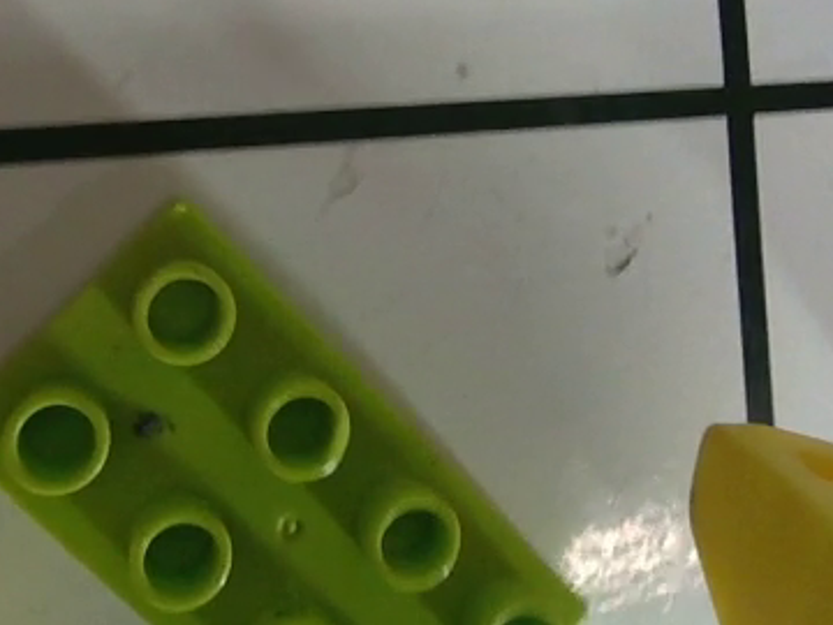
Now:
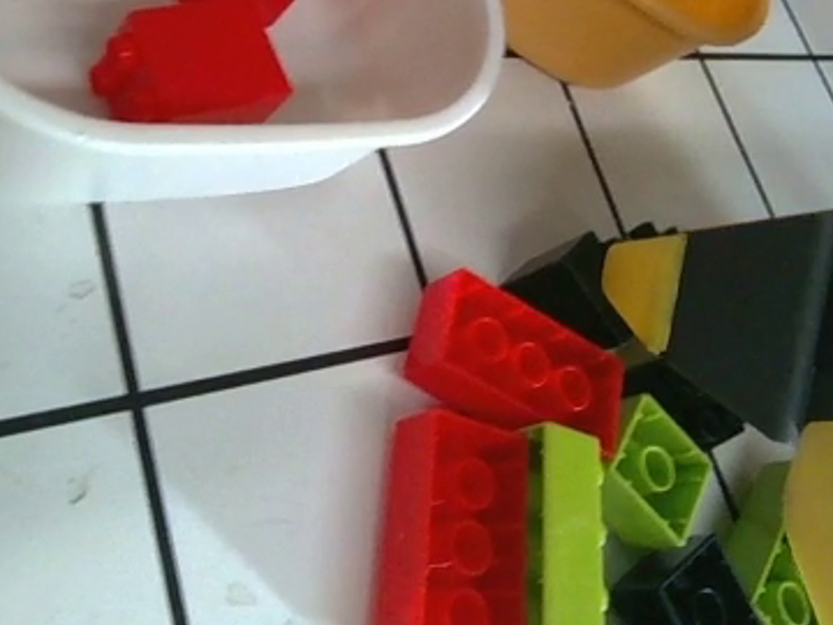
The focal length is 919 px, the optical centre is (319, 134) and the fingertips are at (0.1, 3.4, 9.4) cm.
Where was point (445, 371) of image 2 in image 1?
out of view
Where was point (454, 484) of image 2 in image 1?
out of view
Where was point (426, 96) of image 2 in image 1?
out of view
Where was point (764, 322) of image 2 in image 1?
out of view
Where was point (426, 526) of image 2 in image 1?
out of view
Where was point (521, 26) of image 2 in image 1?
out of view
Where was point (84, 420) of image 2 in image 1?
[645, 122]
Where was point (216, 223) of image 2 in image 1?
out of view
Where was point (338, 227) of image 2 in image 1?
out of view
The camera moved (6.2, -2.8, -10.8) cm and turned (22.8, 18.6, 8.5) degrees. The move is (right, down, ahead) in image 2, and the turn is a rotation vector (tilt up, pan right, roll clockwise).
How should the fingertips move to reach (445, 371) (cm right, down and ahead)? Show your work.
In image 1: out of view, so can't triangulate
Depth by eye: about 25.5 cm
Right of the camera = (x - centre x) * depth / focal length = (445 - 319) * 25.5 / 919 = 3.5 cm
Down from the camera = (y - centre y) * depth / focal length = (371 - 134) * 25.5 / 919 = 6.6 cm
From the fingertips = (right, down, depth) - fingertips = (3.5, 6.6, 25.5) - (0.1, 3.4, 9.4) = (3.4, 3.2, 16.1) cm
Between the fingers? no
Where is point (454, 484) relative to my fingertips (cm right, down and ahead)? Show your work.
In image 1: out of view, so can't triangulate
Depth by eye: about 23.5 cm
Right of the camera = (x - centre x) * depth / focal length = (454 - 319) * 23.5 / 919 = 3.5 cm
Down from the camera = (y - centre y) * depth / focal length = (484 - 134) * 23.5 / 919 = 8.9 cm
From the fingertips = (right, down, depth) - fingertips = (3.5, 8.9, 23.5) - (0.1, 3.4, 9.4) = (3.4, 5.5, 14.1) cm
Between the fingers? no
